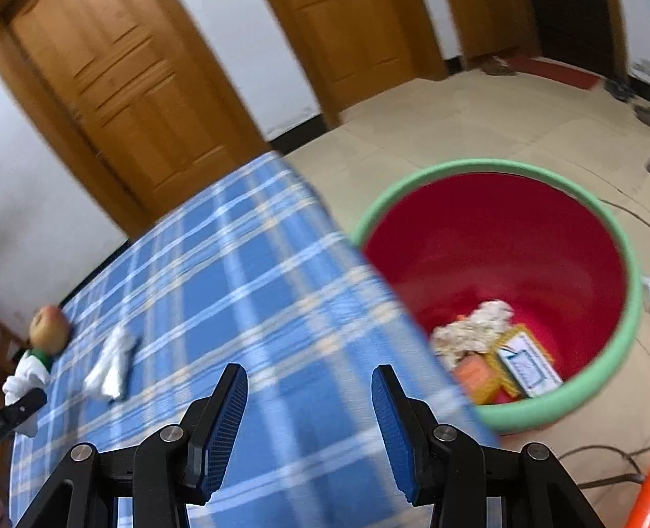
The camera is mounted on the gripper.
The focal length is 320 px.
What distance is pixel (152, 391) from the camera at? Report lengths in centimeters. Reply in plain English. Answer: About 21.7 cm.
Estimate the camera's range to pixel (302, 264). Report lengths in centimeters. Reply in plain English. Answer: Roughly 25.0 cm from the viewpoint.
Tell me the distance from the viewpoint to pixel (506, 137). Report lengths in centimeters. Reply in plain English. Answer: Somewhere near 118.5 cm.
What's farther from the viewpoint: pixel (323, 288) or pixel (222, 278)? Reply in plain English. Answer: Pixel (222, 278), I'd say.
